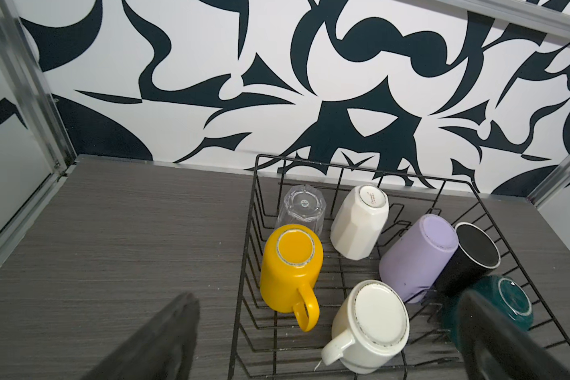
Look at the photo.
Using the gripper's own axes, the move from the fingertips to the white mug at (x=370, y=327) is 5.6 centimeters right, 22.4 centimeters down and 13.6 centimeters forward.
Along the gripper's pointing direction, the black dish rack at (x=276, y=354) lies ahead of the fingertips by 14.9 centimeters.
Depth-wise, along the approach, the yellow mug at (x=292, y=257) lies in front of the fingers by 18.5 centimeters.
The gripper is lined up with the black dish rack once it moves 6.3 centimeters left and 29.8 centimeters down.
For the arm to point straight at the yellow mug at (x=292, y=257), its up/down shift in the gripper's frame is 16.9 centimeters down.
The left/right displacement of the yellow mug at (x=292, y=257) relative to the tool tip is 3.8 centimeters left.
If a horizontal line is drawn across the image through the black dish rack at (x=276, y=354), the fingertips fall above it.
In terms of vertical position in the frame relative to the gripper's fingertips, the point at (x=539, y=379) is further down.
